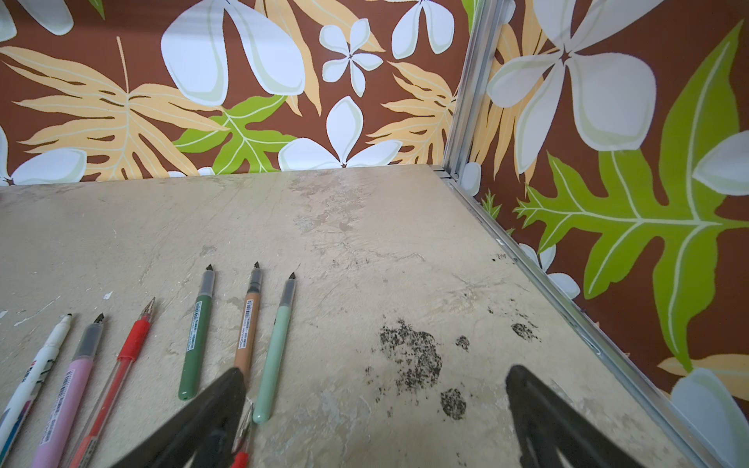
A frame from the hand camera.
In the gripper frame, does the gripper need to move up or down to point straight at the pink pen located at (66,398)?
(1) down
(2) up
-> 1
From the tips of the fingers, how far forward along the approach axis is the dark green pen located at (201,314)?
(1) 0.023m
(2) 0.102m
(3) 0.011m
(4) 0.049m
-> 2
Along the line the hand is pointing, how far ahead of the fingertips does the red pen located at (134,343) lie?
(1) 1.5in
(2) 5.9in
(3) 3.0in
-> 3
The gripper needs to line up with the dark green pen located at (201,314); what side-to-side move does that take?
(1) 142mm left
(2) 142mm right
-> 1
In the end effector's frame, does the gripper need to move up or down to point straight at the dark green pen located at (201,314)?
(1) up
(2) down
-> 2
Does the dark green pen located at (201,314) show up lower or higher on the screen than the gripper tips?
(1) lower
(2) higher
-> 2
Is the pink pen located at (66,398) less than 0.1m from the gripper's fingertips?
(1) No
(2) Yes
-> 1
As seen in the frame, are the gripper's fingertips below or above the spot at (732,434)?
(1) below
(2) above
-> 2
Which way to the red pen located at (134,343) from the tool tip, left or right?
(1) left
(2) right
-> 1
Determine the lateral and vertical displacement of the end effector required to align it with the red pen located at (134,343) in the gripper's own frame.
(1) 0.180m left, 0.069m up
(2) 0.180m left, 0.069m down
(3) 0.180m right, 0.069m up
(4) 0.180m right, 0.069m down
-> 2
